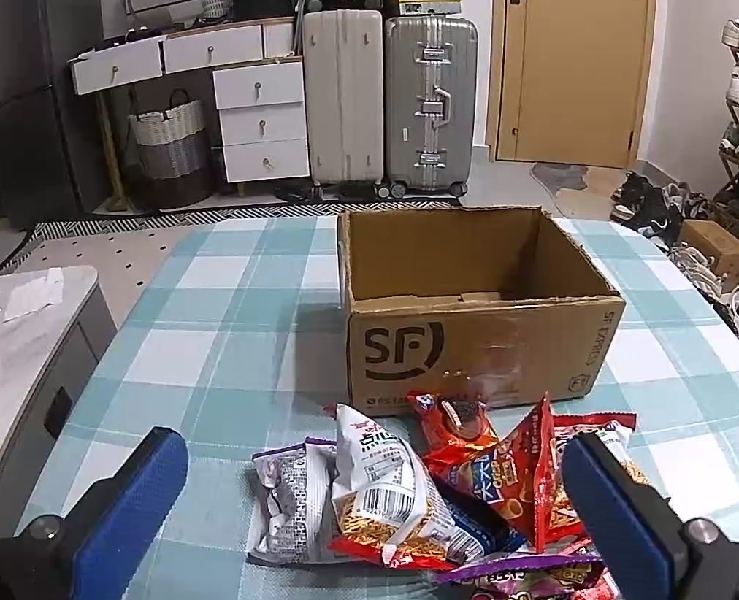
Q: Is the distance from the camera to the surface at column 0, row 205 smaller than the distance from the camera to the surface at column 223, row 506? (Y/N)
A: N
Q: Find the distance between the surface at column 501, row 36 and the camera.
A: 1.90 m
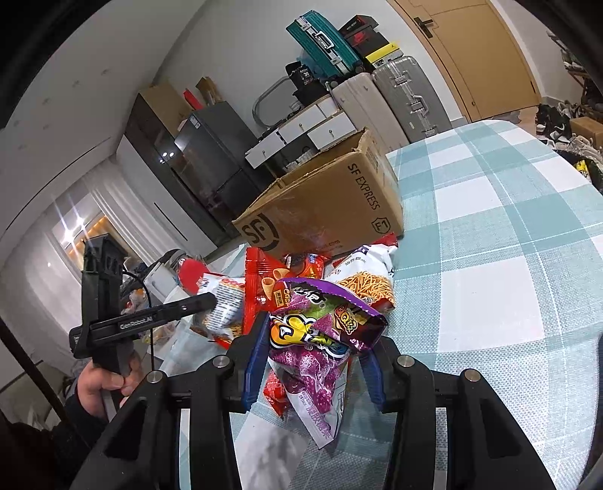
Q: Is the distance from the camera to the surface at column 459, row 153 smaller than the distance from the camera to the surface at column 469, row 379? (Y/N)
A: N
Q: Find the distance between the surface at column 261, row 426 and the camera.
A: 0.16 m
